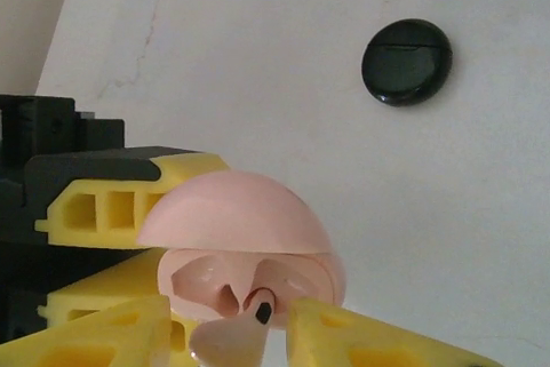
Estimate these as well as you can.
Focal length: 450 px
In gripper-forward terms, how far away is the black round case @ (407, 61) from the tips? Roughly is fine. about 0.18m
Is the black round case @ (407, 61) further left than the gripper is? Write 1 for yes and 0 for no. 0
